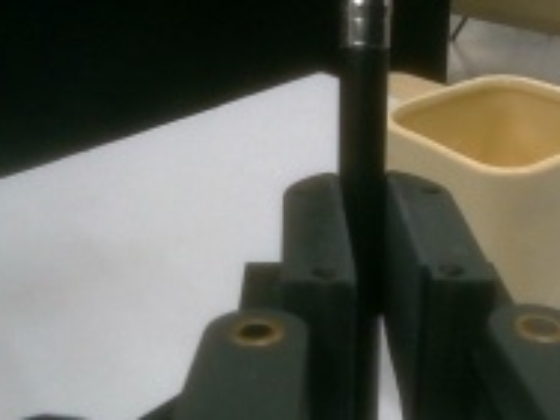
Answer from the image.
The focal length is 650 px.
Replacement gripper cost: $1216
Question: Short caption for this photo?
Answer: Gripper holding a black stick-like object

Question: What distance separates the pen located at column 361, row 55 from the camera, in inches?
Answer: About 3.2 inches

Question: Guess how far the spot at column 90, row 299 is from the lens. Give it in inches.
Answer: About 14.1 inches

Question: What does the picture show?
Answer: A dark gripper holds a thin black object with a silvery end above a white surface, with a cream-coloured container to the right.

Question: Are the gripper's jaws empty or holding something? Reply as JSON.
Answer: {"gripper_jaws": "holding something"}

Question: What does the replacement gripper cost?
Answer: $1216

